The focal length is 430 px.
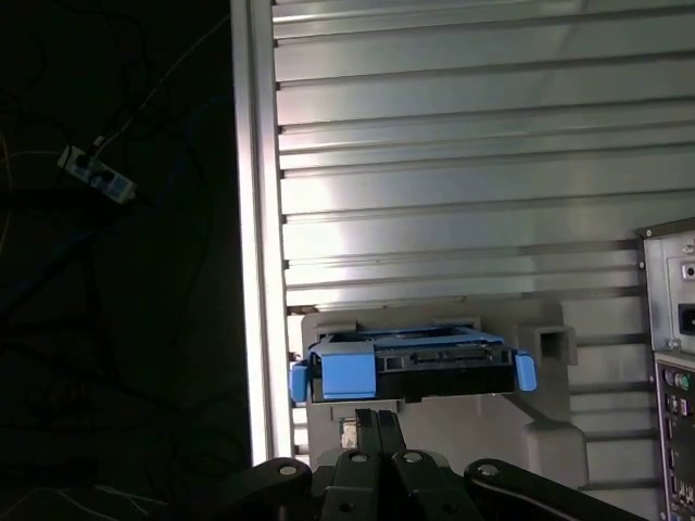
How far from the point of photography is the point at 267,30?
0.383 m

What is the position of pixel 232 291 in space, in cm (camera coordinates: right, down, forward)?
(-32.6, 7.2, 122.1)

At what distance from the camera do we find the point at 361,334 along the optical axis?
32.9 centimetres

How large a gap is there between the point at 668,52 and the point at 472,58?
16.7 centimetres

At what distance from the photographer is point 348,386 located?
0.208 metres

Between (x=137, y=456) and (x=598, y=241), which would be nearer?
(x=598, y=241)

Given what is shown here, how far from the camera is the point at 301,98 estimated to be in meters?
0.380

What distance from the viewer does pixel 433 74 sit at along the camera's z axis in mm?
376

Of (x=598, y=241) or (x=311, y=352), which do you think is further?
(x=598, y=241)

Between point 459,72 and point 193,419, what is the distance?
1163mm

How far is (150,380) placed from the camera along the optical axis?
121.9cm

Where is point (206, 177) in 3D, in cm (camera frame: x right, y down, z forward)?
(-40.8, -25.7, 124.1)

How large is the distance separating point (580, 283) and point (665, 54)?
212mm

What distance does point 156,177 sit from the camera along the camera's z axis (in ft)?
4.084

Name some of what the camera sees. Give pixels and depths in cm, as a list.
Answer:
- grey holder (543,435): 21.7 cm
- disk (418,370): 21.1 cm

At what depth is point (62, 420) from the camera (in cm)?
122.3

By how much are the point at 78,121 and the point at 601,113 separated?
1.377 metres

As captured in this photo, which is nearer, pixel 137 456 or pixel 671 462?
pixel 671 462
